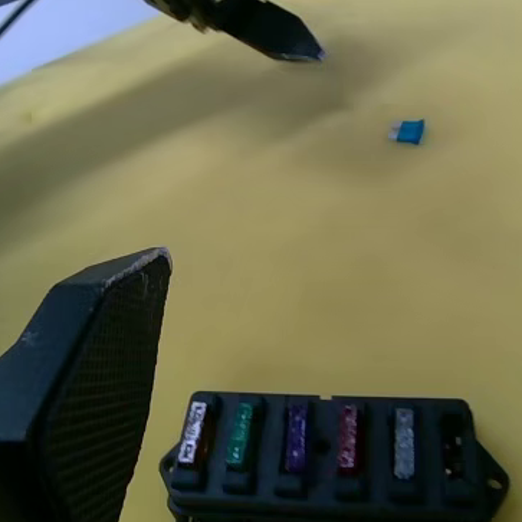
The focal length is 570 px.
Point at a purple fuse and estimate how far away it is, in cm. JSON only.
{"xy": [296, 427], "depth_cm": 17.1}
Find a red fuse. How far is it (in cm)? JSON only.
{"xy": [347, 455], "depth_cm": 16.3}
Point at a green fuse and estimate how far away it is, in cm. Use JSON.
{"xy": [239, 442], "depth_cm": 17.0}
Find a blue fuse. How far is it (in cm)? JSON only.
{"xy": [409, 131], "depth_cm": 30.7}
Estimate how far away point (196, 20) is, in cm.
31.5
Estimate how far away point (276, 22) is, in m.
0.331
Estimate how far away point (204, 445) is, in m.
0.173
